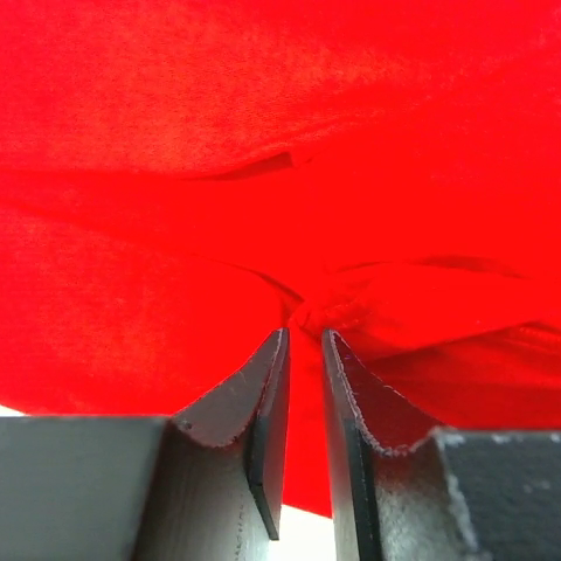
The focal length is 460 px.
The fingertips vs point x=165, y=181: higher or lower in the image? lower
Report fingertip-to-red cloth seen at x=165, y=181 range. 9.2 cm
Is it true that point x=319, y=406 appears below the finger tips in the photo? yes
